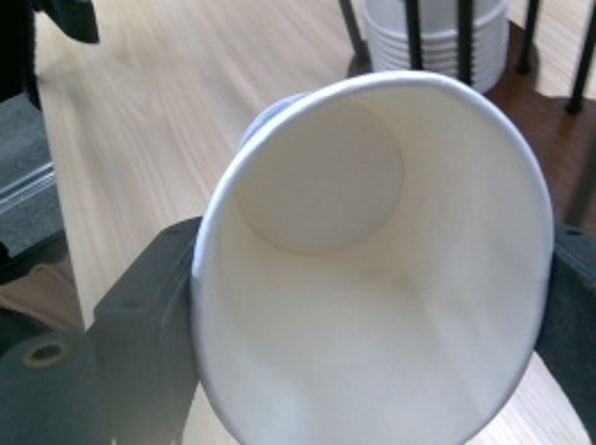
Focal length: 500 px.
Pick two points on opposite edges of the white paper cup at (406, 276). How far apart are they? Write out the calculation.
True size ≈ 6.1 cm
Endpoints: (192, 276), (546, 276)
Size in pixels = 546 - 192 = 354 px
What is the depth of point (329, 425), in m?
0.092
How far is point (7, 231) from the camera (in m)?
1.268
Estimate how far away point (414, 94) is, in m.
0.085
